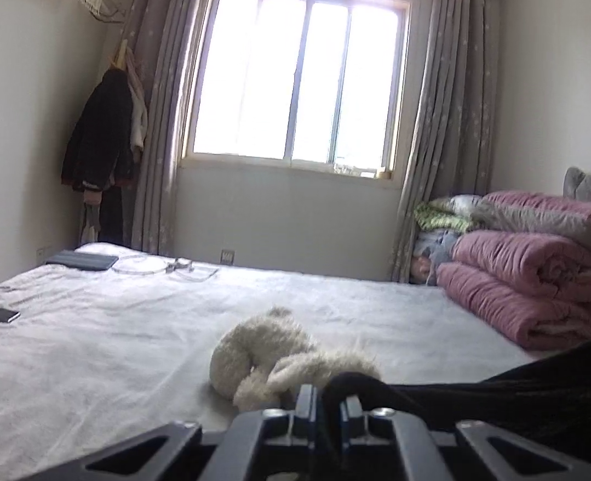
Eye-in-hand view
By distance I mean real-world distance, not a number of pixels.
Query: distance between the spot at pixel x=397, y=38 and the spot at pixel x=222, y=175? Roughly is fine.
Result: Approx. 153cm.
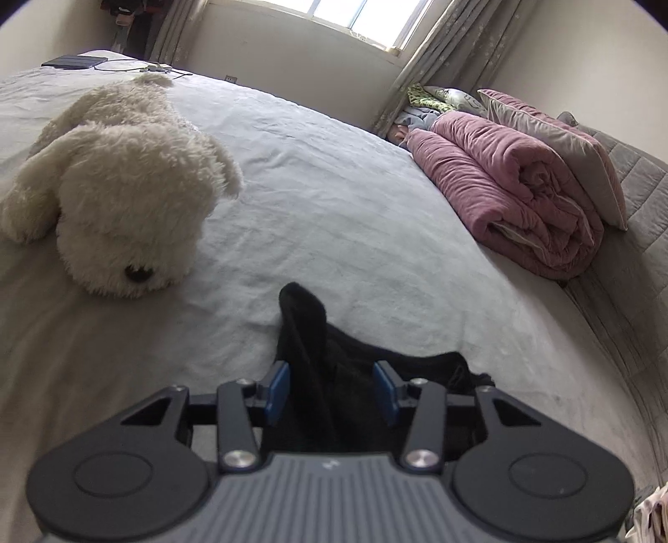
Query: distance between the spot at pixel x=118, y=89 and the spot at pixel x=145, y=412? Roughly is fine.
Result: Approx. 32cm.
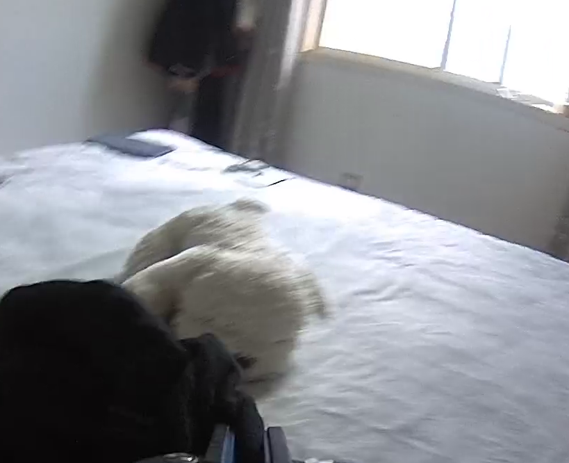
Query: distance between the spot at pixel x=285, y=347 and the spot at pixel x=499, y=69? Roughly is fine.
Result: Approx. 232cm.
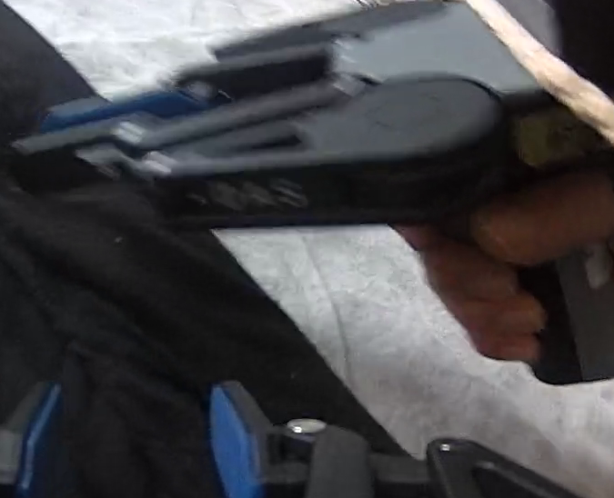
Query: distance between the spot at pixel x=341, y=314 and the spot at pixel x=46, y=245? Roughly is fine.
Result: Approx. 12cm.
